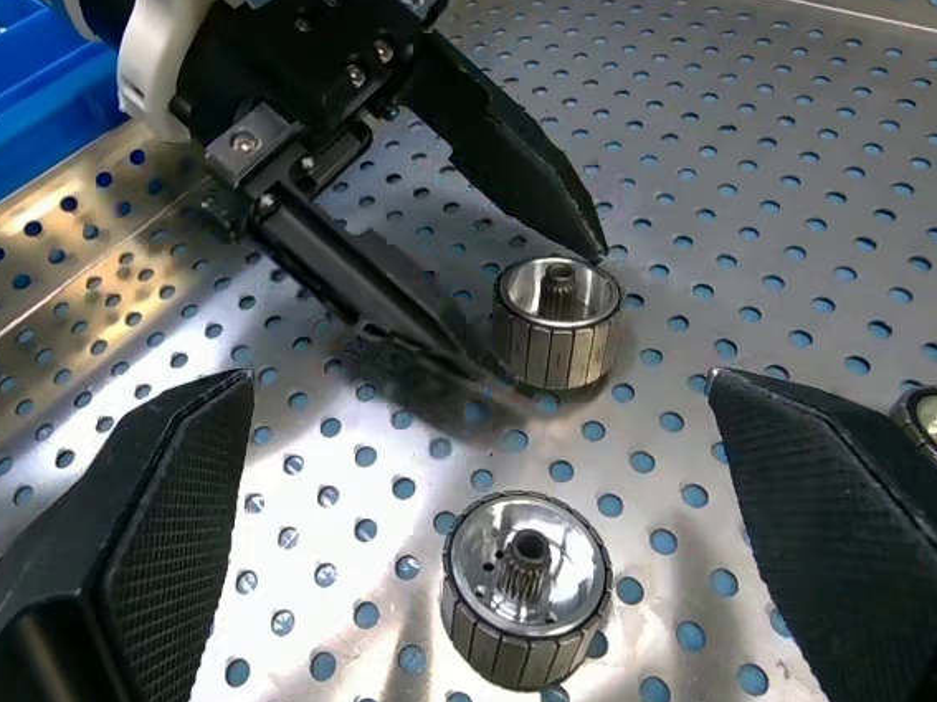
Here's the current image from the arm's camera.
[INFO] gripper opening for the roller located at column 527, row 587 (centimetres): 3.4
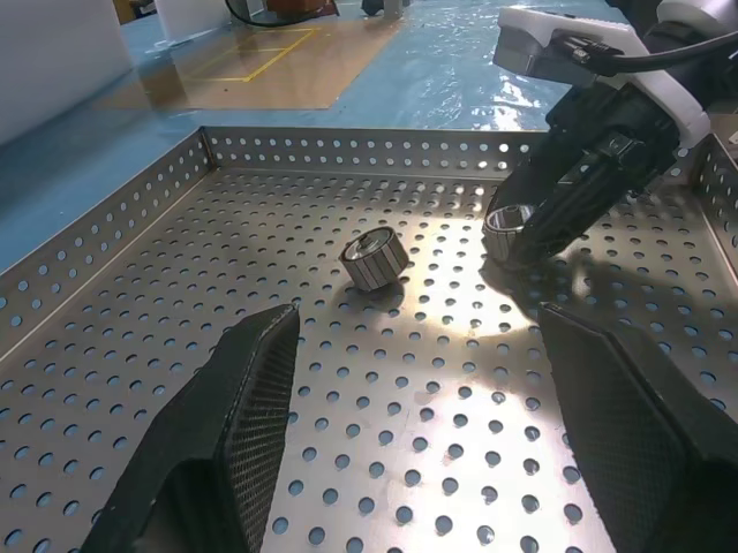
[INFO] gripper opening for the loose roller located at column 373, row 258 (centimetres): 3.5
